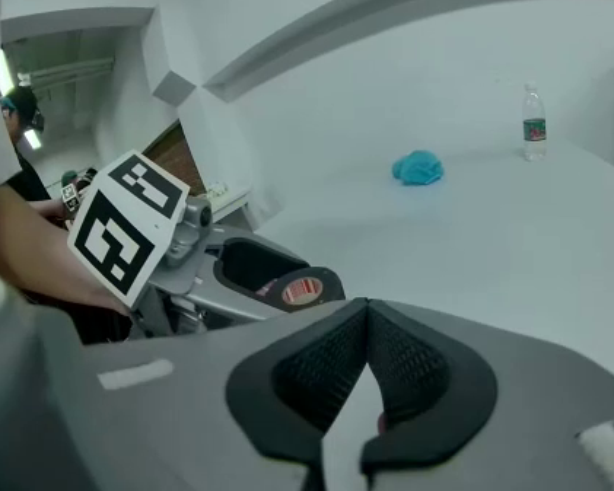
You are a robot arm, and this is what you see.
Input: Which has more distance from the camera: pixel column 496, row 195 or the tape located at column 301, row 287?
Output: pixel column 496, row 195
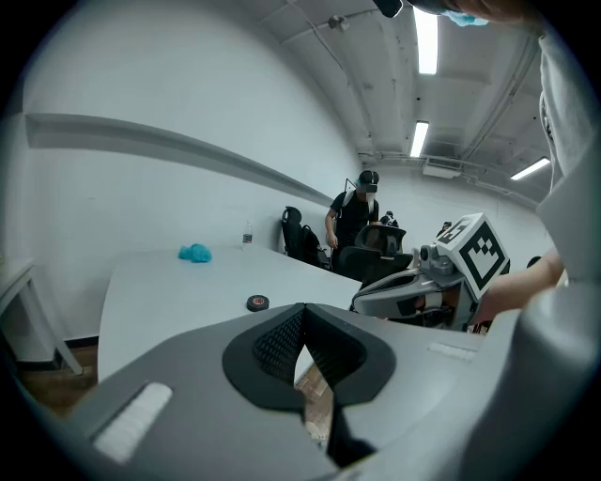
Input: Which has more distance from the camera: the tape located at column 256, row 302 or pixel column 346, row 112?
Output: pixel column 346, row 112
